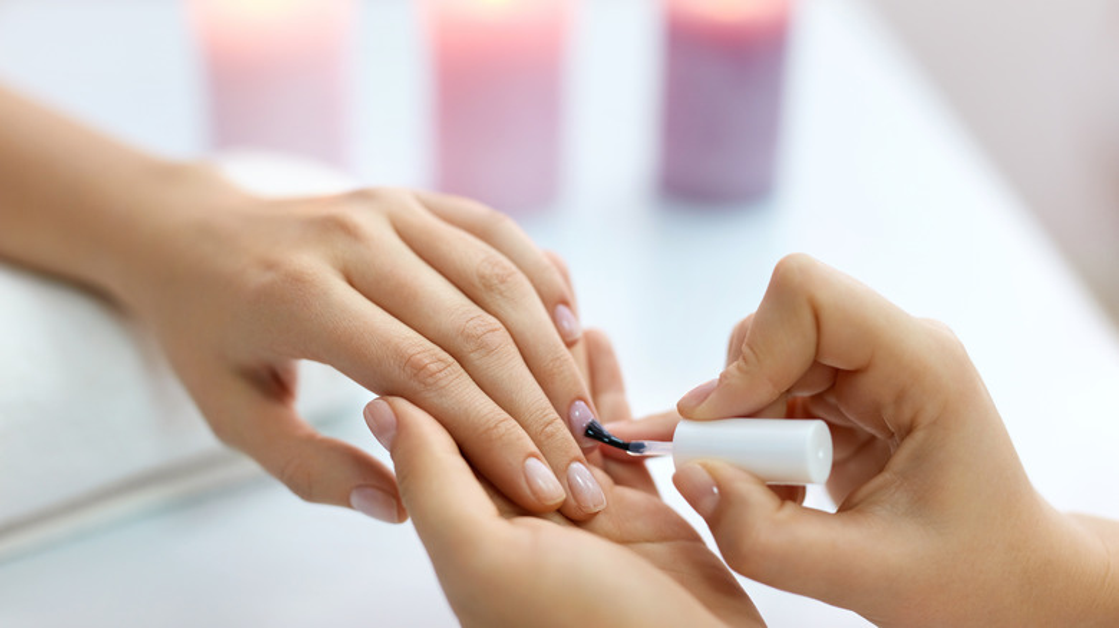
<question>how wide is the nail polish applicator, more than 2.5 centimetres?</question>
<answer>no</answer>
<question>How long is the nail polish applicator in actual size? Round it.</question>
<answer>6 centimetres</answer>
